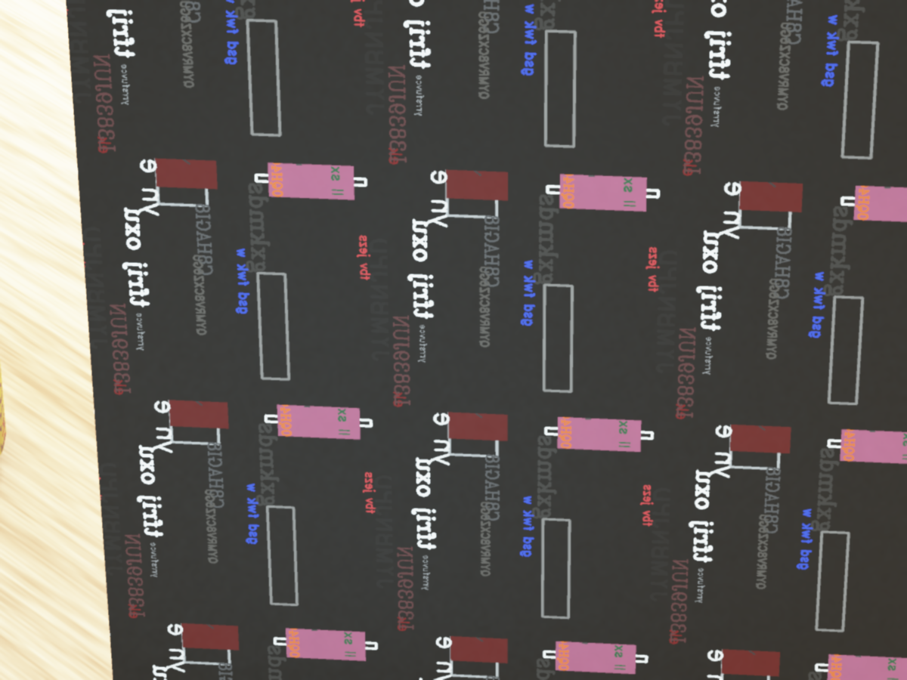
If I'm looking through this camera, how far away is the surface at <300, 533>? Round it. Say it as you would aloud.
thirty inches

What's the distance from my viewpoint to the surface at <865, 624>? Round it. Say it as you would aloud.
thirty inches

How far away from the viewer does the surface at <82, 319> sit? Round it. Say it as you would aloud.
forty inches

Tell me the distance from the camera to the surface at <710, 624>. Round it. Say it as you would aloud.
thirty inches

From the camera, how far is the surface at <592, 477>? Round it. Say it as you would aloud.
thirty inches

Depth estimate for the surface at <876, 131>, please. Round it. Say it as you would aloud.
twenty-eight inches

